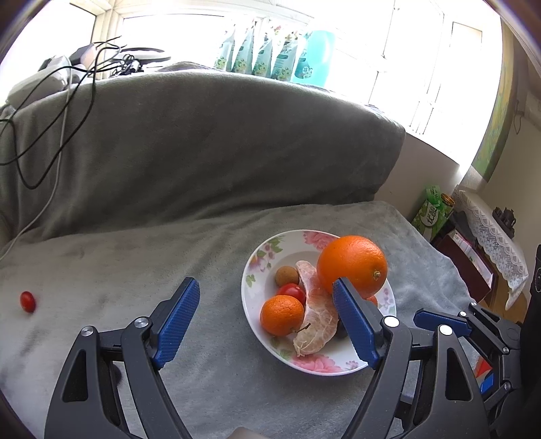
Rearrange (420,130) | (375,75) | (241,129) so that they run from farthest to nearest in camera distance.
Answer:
(420,130) > (375,75) > (241,129)

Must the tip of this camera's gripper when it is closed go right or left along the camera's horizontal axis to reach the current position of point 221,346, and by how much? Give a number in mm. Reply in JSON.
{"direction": "left", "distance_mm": 41}

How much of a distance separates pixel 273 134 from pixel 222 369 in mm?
291

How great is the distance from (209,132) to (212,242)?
0.14 meters

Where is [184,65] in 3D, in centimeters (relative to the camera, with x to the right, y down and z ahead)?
(-11.6, -22.7, 21.5)

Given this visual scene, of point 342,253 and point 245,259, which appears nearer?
point 342,253

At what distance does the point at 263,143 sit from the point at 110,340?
0.28 metres

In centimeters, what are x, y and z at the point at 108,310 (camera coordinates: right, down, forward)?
(-16.4, 8.9, 15.6)

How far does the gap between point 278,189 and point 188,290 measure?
26.8cm

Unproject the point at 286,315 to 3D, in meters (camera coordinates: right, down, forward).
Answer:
(0.016, 0.071, 0.152)

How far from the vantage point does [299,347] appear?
148mm

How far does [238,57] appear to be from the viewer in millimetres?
473

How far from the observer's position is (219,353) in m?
0.16

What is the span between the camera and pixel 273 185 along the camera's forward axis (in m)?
0.34

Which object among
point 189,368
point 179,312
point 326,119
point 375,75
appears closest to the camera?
point 179,312

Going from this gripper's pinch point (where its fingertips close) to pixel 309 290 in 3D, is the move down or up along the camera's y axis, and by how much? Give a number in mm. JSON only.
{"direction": "down", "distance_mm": 31}

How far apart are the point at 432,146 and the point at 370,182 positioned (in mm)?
322

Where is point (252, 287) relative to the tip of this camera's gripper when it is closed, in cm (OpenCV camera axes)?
(-1.3, 2.7, 6.5)

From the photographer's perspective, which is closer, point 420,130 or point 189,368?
point 189,368

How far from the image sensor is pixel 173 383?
0.13 m

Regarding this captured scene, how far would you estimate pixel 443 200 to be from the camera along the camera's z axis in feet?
1.93

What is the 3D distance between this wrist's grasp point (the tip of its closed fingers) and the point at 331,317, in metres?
0.09

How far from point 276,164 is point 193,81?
175 mm

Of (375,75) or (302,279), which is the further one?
(375,75)

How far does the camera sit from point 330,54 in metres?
0.44

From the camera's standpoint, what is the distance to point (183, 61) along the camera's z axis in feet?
0.71

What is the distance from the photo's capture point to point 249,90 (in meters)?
0.22
